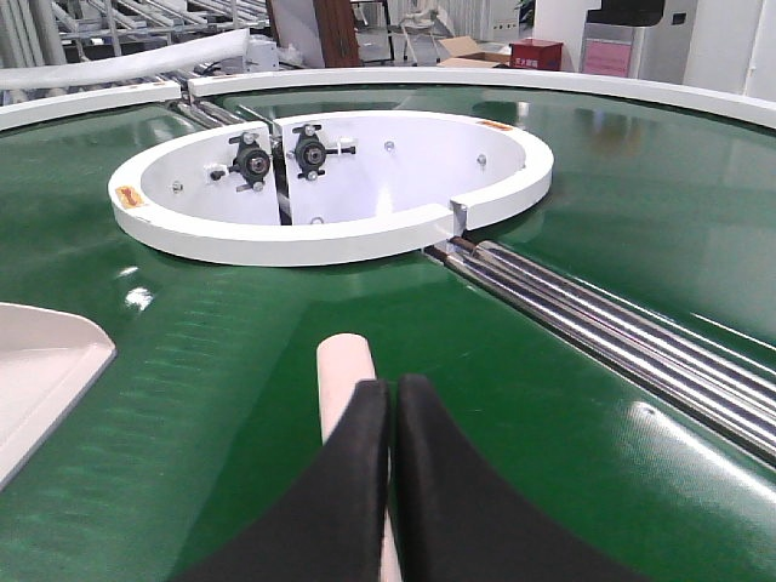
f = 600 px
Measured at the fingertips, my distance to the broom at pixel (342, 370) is 29.4 cm.
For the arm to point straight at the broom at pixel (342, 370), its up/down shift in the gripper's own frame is 14.1 cm down.
